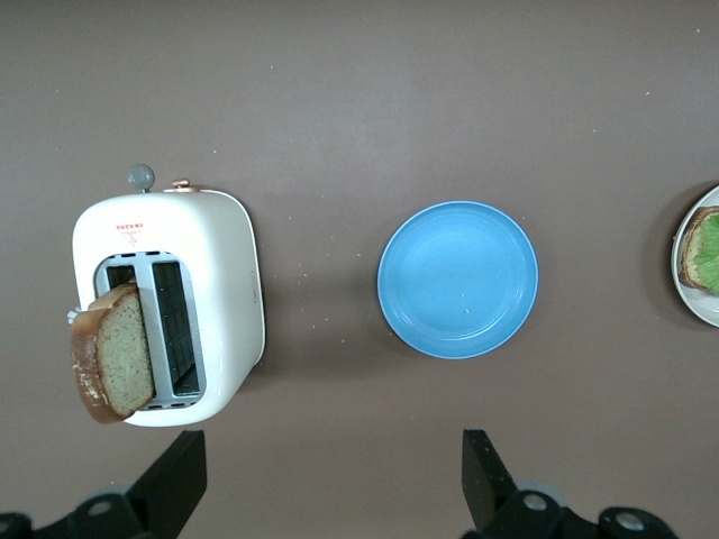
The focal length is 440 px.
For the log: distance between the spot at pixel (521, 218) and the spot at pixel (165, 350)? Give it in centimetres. 43.4 cm
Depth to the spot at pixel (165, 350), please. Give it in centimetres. 40.9 cm
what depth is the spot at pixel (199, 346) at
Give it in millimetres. 403 mm
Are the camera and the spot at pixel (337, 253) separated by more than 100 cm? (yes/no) no
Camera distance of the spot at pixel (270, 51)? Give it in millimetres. 509 mm
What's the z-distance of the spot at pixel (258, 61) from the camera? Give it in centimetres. 51.1 cm
